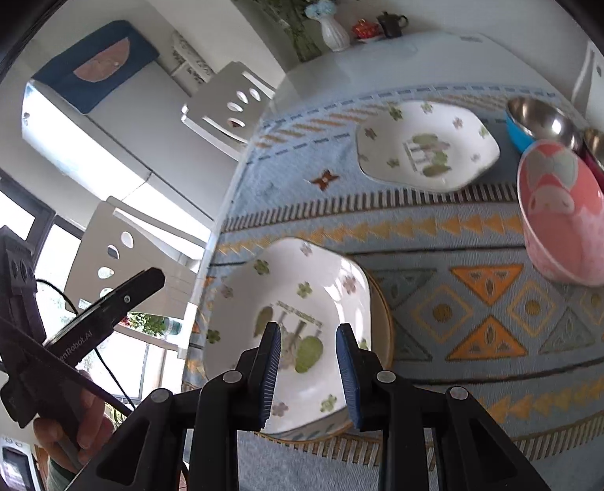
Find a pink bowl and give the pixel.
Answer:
[567,226]

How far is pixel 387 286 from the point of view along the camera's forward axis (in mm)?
233

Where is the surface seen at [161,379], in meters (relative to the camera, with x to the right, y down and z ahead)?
(-1.025, 0.935, 1.340)

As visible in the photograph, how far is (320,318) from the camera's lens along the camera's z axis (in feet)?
0.770

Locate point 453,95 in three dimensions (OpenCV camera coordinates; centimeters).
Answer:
(27.7, -29.1, 32.6)

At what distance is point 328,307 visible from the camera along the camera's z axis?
0.234m

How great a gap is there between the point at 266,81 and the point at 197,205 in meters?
0.648

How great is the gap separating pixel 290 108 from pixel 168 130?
2.387ft

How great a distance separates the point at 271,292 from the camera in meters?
0.265

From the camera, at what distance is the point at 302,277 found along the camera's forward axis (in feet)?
0.825

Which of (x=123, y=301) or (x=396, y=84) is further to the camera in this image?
(x=396, y=84)

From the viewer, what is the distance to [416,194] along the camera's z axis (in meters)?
0.268

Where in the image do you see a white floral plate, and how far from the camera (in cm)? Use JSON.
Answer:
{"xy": [303, 289], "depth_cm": 25.1}

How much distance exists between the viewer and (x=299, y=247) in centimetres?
25.0

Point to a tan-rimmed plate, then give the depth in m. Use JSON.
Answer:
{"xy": [385, 316], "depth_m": 0.184}

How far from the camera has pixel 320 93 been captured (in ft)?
1.707

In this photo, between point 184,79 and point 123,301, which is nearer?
point 123,301

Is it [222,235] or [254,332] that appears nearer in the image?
[254,332]

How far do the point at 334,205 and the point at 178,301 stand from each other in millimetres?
621

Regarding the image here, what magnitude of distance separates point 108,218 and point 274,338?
74.2 centimetres
